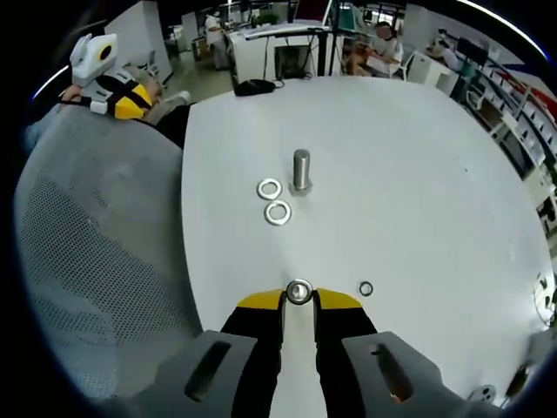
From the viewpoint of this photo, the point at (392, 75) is 1662 mm away.
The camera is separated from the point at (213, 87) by 2273 mm.
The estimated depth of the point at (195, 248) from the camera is 217 mm.
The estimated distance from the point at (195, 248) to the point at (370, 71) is 2690 mm.
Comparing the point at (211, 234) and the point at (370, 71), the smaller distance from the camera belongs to the point at (211, 234).
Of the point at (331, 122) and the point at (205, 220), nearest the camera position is the point at (205, 220).
